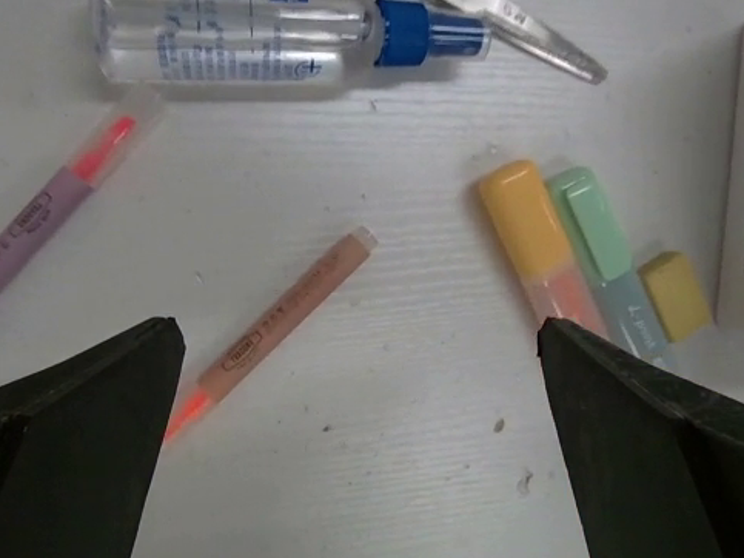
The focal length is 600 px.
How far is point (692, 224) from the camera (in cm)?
26.3
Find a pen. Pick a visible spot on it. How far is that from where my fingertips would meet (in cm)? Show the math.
Where the fingertips would meet: at (359, 330), depth: about 14.9 cm
Pen: at (127, 124), depth: about 20.1 cm
Ahead = object depth - fingertip depth = 20.1 - 14.9 = 5.2 cm
Right of the fingertips: about -8.0 cm
Down from the fingertips: about -6.3 cm
Total distance = sqrt(ahead^2 + right^2 + down^2) = sqrt(5.2^2 + (-8.0)^2 + (-6.3)^2) = 11.4 cm
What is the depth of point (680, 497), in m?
0.082
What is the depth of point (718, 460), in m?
0.072
